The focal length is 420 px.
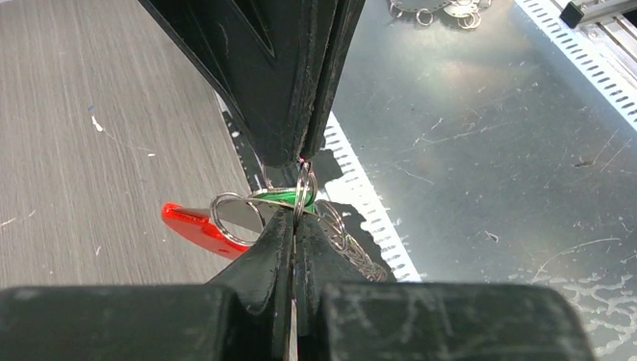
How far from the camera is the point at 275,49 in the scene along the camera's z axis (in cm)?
10.8

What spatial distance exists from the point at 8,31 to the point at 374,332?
2.444 feet

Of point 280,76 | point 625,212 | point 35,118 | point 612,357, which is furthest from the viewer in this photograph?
point 35,118

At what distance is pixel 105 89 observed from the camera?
53.3cm

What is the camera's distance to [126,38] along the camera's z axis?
1.886 feet

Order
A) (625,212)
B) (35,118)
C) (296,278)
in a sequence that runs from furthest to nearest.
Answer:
1. (35,118)
2. (625,212)
3. (296,278)

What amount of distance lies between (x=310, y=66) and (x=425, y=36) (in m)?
0.534

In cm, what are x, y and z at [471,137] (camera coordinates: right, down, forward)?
(18.5, -5.3, 51.2)

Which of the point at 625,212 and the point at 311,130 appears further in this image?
the point at 625,212

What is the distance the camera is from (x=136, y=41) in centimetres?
57.1

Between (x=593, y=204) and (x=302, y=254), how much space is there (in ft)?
1.598

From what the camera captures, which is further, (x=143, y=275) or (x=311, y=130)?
(x=143, y=275)

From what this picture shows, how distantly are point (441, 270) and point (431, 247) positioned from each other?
0.026 m

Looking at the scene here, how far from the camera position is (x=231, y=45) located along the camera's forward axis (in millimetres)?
115

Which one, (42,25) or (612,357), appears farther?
(42,25)

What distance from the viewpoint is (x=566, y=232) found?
46.0cm

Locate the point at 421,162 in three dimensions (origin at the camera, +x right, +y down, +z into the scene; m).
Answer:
(0.121, -0.022, 0.494)

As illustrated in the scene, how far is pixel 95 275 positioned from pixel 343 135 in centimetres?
31.6

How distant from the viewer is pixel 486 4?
61.6 cm

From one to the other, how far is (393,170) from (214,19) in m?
0.394

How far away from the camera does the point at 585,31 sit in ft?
1.967

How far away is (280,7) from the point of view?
101 mm

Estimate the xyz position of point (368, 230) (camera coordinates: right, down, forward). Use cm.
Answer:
(5.3, 5.4, 45.4)
